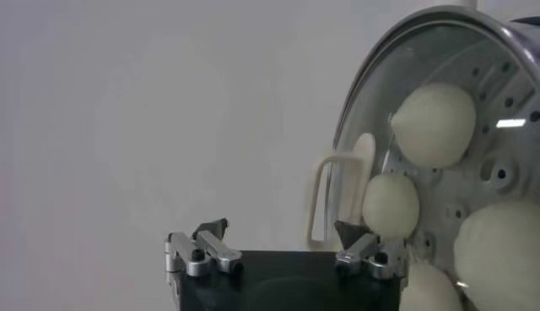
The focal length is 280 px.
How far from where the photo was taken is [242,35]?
48.2 cm

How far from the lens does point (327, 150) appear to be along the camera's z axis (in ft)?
1.700

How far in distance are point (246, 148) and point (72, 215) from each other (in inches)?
13.10

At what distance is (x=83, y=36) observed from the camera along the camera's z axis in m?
0.457

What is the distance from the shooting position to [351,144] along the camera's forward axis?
337 millimetres

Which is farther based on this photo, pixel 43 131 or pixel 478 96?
pixel 43 131

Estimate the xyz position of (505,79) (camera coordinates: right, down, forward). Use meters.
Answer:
(0.177, -0.059, 0.207)

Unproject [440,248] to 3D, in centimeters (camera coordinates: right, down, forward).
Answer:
(15.7, 8.5, 25.6)

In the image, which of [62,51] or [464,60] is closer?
[464,60]

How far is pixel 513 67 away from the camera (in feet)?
0.662

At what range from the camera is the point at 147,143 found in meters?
0.486

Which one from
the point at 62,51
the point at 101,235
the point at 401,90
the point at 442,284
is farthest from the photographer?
the point at 101,235

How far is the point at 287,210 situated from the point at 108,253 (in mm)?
338

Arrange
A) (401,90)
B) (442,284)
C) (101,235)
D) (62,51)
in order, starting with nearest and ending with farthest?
(442,284) → (401,90) → (62,51) → (101,235)

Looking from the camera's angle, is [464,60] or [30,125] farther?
[30,125]

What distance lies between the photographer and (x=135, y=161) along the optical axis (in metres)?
0.488

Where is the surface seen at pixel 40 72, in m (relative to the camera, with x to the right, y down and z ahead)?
(-0.384, -0.140, 0.456)

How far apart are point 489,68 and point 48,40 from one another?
1.974ft

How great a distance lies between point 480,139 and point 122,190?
1.692 feet

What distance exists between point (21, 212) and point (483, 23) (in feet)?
2.263

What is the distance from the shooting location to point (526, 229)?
15.8 centimetres

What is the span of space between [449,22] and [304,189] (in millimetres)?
357

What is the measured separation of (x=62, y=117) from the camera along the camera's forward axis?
468 mm
